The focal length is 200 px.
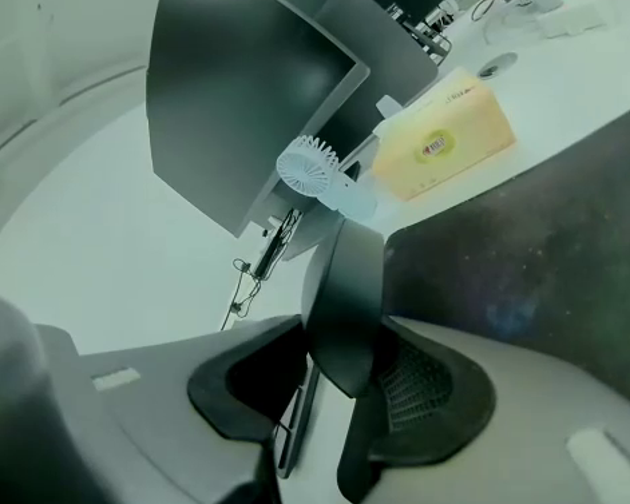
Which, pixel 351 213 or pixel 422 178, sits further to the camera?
pixel 351 213

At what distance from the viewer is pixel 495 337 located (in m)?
0.073

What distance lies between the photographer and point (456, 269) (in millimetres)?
109

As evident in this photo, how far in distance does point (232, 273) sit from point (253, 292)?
1126 millimetres

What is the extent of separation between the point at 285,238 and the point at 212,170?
0.875 ft

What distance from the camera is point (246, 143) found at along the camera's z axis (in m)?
0.276

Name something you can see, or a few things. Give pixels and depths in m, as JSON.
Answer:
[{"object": "small white fan", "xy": [308, 167], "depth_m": 0.205}, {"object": "mouse", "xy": [345, 310], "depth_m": 0.096}]

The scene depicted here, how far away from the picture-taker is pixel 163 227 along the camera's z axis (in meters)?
1.381

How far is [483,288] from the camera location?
8.9 cm

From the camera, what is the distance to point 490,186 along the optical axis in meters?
0.107

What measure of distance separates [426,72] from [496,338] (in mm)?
396

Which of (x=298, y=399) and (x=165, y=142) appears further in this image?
(x=165, y=142)

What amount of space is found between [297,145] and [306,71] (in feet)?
0.272

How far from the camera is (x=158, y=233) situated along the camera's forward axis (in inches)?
53.39

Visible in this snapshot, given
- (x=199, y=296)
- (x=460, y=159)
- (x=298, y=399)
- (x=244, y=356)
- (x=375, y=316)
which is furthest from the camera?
(x=199, y=296)

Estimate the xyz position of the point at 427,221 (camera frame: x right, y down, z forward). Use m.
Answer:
(0.093, -0.024, 0.150)

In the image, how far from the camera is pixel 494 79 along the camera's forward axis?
129 millimetres

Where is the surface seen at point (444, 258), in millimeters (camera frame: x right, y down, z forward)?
(87, 7, 120)
